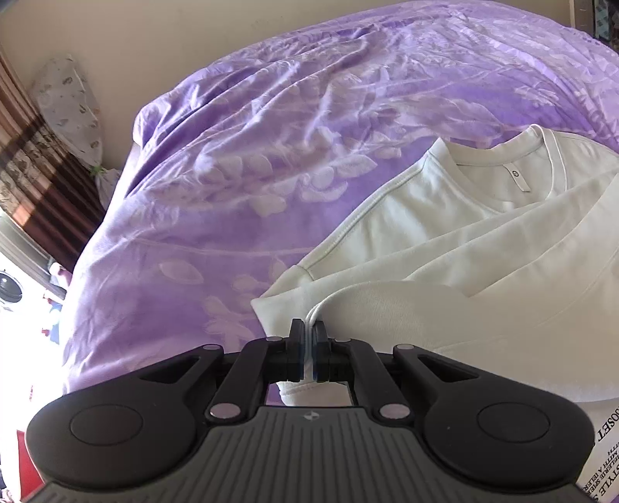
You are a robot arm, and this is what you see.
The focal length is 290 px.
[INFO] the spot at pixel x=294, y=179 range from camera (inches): 12
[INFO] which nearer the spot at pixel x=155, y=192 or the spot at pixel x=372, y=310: spot at pixel x=372, y=310
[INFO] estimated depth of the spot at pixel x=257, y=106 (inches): 16
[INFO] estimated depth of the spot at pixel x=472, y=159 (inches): 10
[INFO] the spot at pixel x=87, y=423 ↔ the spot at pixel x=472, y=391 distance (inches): 4
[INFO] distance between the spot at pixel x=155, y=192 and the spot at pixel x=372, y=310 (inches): 11
